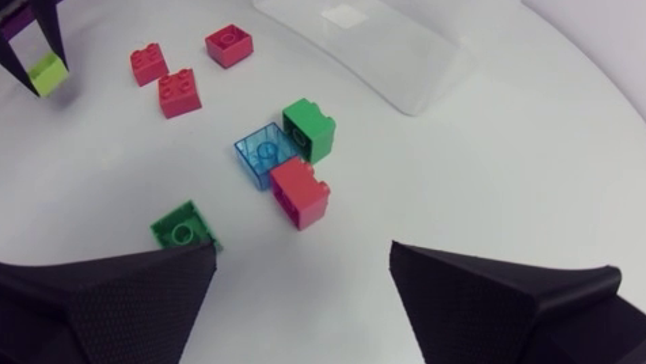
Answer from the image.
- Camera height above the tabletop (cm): 18.6
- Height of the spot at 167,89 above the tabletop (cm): 2.2
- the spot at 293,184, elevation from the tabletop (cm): 3.2
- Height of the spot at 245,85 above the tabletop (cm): 0.0
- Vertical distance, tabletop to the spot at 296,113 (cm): 3.1
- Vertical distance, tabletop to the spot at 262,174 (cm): 2.0
